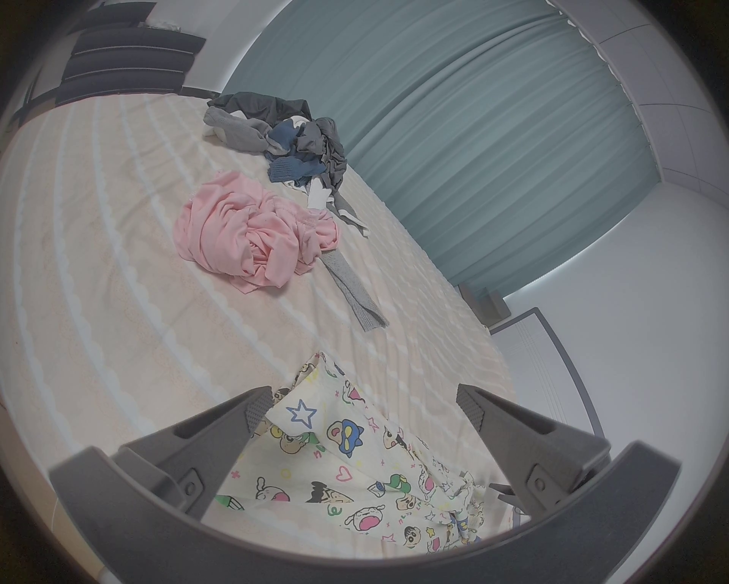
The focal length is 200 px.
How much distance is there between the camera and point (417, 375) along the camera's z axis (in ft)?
1.408

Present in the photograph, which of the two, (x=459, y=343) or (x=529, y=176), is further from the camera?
(x=529, y=176)

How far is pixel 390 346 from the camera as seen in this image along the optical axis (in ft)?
1.370

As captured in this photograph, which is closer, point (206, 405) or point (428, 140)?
point (206, 405)

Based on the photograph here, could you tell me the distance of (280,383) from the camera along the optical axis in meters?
0.217

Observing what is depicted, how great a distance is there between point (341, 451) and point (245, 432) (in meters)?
0.168

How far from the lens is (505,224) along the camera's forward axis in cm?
122.0

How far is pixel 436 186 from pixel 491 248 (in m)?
0.639

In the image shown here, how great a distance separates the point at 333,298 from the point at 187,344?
0.825ft

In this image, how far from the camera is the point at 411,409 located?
356mm

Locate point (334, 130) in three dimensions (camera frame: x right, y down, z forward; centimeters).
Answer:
(-8.6, -47.2, 47.1)

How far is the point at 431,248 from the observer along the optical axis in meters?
1.482

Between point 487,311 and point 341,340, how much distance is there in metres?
1.656

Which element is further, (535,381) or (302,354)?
(535,381)

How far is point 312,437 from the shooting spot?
16.6 cm

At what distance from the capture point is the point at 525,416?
0.047m

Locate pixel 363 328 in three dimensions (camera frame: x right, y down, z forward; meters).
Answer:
(-0.002, 0.073, 0.390)

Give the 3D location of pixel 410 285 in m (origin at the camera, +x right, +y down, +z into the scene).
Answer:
(0.169, -0.024, 0.703)

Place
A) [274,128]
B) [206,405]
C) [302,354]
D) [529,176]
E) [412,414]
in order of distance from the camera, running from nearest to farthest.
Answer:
1. [206,405]
2. [302,354]
3. [412,414]
4. [274,128]
5. [529,176]

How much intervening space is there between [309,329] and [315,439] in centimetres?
15.9

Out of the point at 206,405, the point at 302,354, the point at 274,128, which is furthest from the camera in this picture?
the point at 274,128

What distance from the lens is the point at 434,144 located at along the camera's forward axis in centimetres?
109.2

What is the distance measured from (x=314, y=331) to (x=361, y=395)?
4.69 inches
